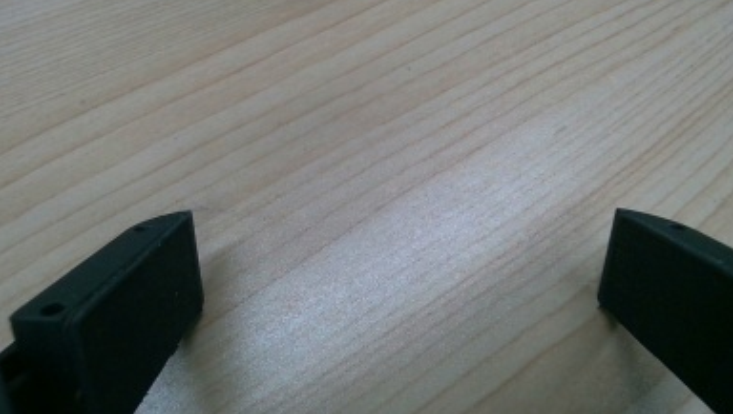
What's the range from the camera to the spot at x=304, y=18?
around 161 millimetres
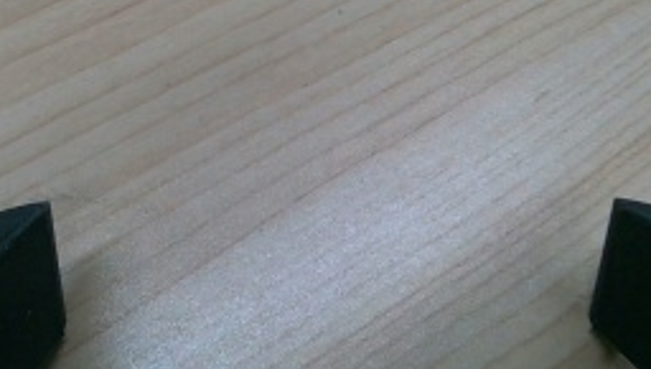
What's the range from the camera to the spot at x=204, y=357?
around 108 millimetres
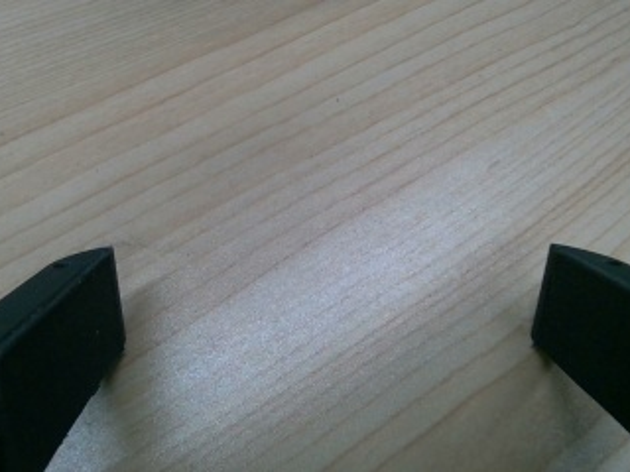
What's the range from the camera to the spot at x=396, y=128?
around 148 millimetres
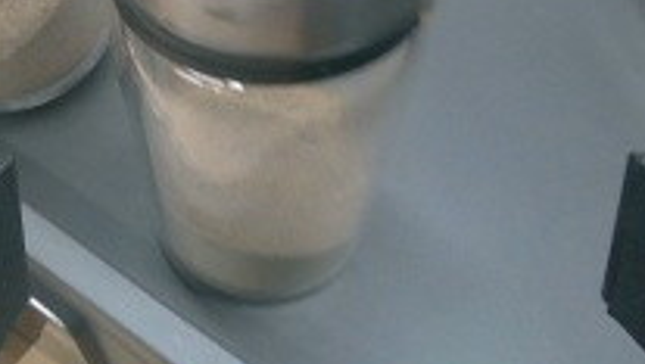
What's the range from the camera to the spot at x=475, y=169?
around 200 millimetres
